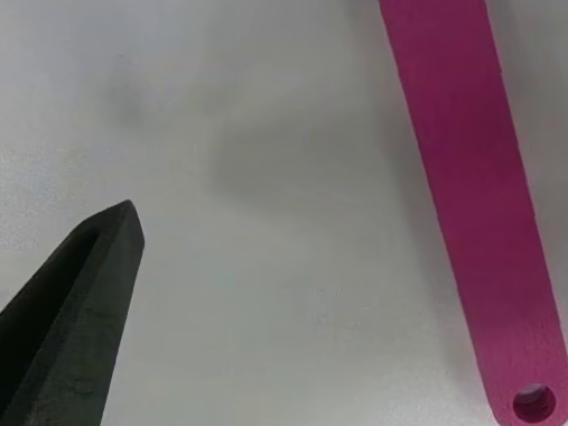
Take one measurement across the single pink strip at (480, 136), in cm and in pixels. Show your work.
Actual span ~ 1.8 cm
Opposite edges: (419, 153), (514, 127)
Span in the image = sqrt((514 - 419)**2 + (153 - 127)**2) = 98 px
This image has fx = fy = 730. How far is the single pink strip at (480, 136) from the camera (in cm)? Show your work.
Depth = focal length * actual span / span in the image = 730 * 1.8 / 98 = 13.4 cm
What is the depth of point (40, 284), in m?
0.10
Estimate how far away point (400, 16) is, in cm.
12.8
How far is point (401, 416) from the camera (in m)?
0.16
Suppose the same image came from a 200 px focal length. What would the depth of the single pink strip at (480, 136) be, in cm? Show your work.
Depth = focal length * actual span / span in the image = 200 * 1.8 / 98 = 3.7 cm
